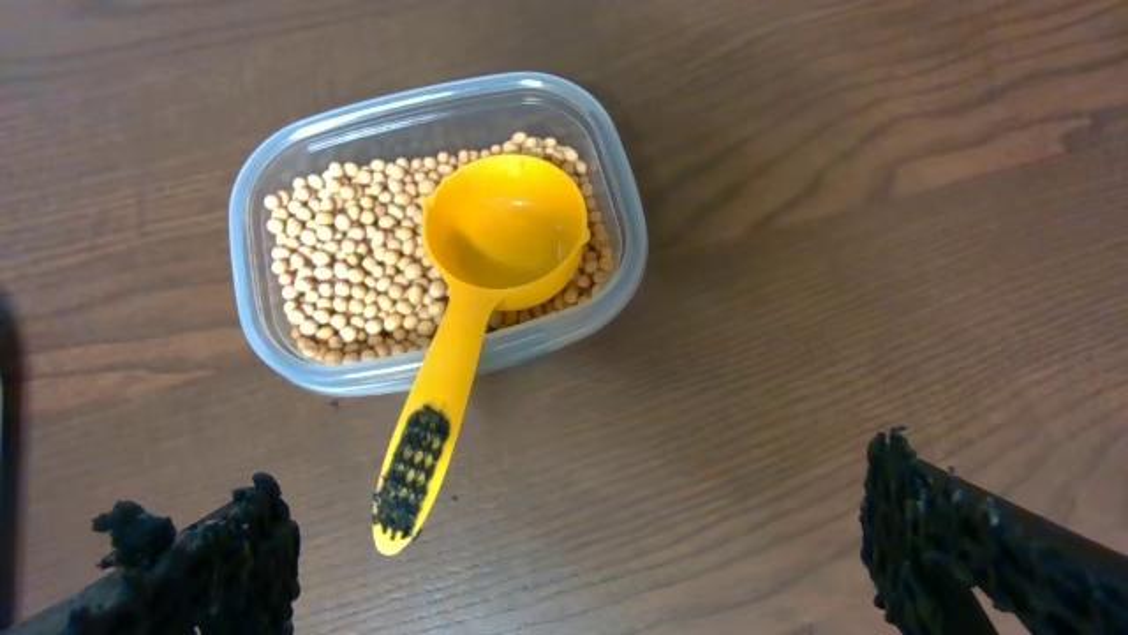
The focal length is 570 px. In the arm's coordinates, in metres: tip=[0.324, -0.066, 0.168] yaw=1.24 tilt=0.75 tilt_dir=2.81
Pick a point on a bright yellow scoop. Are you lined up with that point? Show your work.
Bright yellow scoop: pixel (503, 223)
Where the gripper would land, going straight down: (557, 512)
Offset right in the image ≈ -0.024 m
Offset up in the image ≈ 0.117 m
Image right, in the arm's axes = (cos(yaw), sin(yaw)) = (cos(1.24), sin(1.24)) = (0.325, 0.946)
Image up, in the arm's axes = (-sin(yaw), cos(yaw)) = (-0.946, 0.325)
Move = offset right × image right + offset up × image up = -0.024 × (0.325, 0.946) + 0.117 × (-0.946, 0.325) = (-0.118, 0.015) m
Target = tip + move = (0.324, -0.066) + (-0.118, 0.015) = (0.206, -0.051) m
Length of the move = √((-0.118)² + 0.015²) = 0.119 m
Lined up (within 0.02 m)? 0.119 ≥ 0.02, so no
